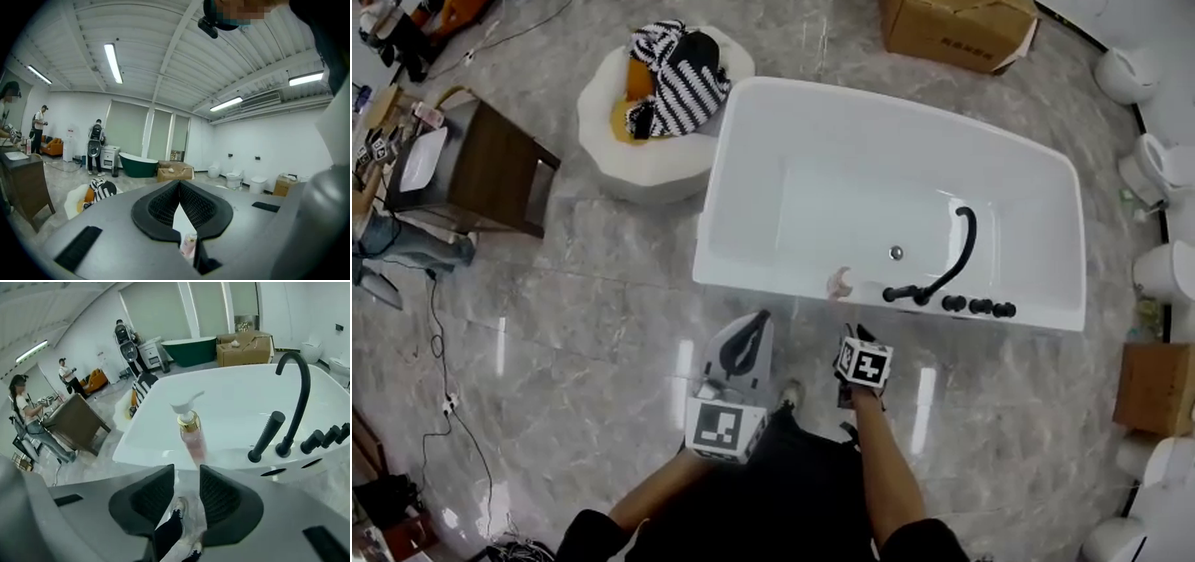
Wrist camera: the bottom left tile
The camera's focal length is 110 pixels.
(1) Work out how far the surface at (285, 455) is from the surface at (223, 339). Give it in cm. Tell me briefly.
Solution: distance from the surface at (285, 455) to the surface at (223, 339) is roughly 224.8 centimeters
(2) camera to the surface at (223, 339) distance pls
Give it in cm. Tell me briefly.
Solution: From the viewpoint of this photo, the surface at (223, 339) is 160.0 centimeters away.
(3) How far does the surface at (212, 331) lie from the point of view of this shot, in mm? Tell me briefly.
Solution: The surface at (212, 331) sits 2014 millimeters from the camera.
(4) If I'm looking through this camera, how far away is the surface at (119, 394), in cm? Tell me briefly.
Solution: Relative to the camera, the surface at (119, 394) sits at a depth of 241.9 centimeters.
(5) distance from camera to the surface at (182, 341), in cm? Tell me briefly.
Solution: The range from the camera to the surface at (182, 341) is 213.6 centimeters.
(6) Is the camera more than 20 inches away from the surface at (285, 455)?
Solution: no
